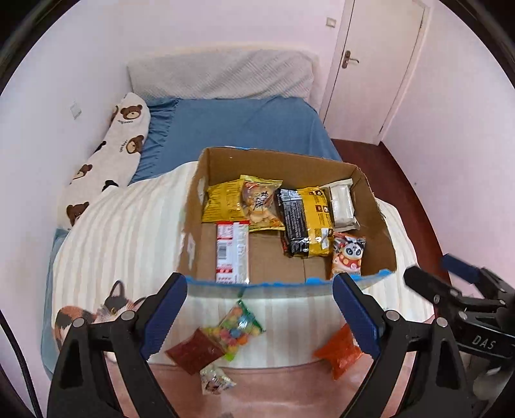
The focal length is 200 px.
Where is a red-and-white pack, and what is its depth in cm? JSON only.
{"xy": [231, 234], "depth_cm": 32.9}
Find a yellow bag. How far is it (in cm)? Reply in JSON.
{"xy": [224, 196], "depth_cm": 34.6}
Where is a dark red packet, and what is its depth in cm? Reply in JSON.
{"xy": [197, 351], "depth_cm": 25.2}
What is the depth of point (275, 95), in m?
1.382
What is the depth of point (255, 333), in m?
0.285
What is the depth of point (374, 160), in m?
1.901
